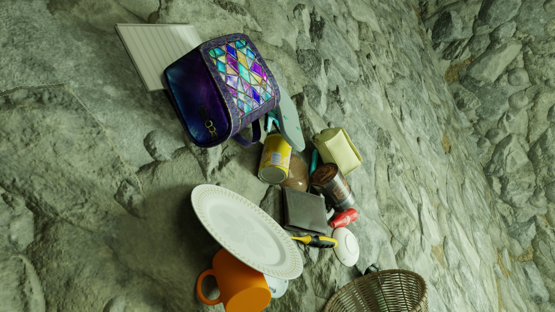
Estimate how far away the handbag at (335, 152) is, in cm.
107.0
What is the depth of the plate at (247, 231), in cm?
71.7
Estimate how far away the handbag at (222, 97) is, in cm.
82.4
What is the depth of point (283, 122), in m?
0.93
